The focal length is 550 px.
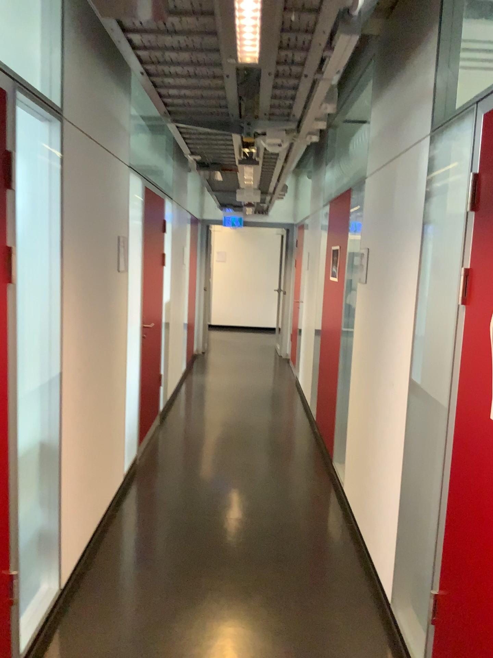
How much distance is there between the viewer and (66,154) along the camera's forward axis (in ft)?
7.76

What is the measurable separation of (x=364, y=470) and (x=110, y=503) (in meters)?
1.55

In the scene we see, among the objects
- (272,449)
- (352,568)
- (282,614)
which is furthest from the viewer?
(272,449)

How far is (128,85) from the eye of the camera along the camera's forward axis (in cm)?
314

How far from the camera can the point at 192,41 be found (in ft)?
6.04

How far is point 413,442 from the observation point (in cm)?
237

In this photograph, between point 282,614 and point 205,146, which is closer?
point 282,614

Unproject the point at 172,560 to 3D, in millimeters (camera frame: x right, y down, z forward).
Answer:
(-389, 1263, 2895)

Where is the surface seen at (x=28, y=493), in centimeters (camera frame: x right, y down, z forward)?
(-85, 67, 214)

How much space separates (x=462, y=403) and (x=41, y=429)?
1669 millimetres

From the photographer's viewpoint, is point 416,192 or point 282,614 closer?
point 416,192

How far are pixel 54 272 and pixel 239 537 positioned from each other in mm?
1857

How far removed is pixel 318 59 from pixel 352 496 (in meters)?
2.34

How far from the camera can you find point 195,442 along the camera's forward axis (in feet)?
15.4

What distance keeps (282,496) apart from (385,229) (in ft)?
6.30

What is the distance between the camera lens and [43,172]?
7.04 feet

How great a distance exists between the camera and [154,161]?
3.86 metres

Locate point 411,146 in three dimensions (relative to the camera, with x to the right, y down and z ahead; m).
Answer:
(0.74, -0.79, 2.45)

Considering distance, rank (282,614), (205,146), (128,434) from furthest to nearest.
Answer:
(128,434)
(205,146)
(282,614)

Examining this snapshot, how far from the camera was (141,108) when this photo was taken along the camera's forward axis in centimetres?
351

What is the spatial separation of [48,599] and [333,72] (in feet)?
8.16

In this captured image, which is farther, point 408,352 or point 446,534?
point 408,352

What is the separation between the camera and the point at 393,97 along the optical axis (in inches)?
115
